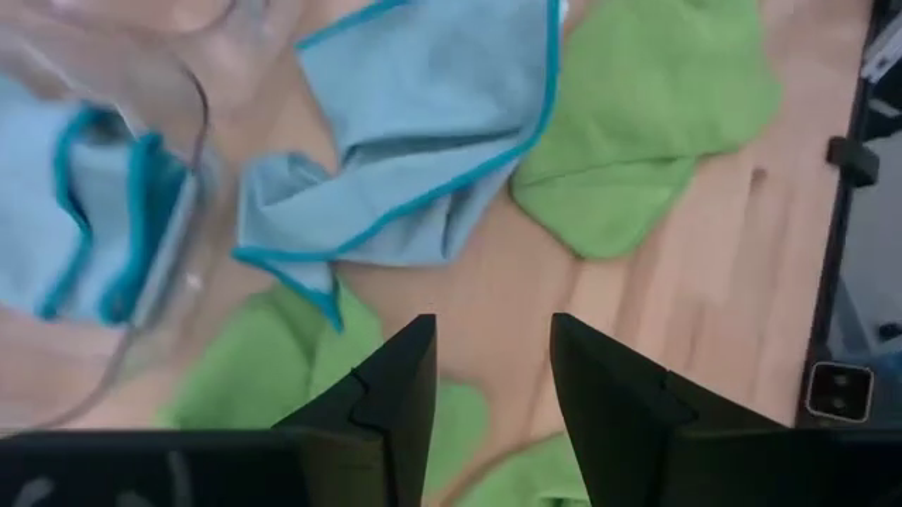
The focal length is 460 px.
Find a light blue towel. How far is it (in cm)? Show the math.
Location: (430, 71)
Edges: (302, 64), (492, 195)
Span in the image = √((492 - 302)² + (195 - 64)²) = 231 px
Physical span ≈ 16.5 cm
Distance from the camera = focal length × physical span / span in the image = 460 × 16.5 / 231 = 32.9 cm
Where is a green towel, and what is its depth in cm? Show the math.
Location: (668, 99)
Edges: (574, 34), (695, 165)
Span in the image = √((695 - 574)² + (165 - 34)²) = 178 px
Physical span ≈ 14.6 cm
Distance from the camera = focal length × physical span / span in the image = 460 × 14.6 / 178 = 37.7 cm
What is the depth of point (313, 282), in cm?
28.6
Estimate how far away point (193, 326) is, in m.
0.286
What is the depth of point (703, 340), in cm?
36.8
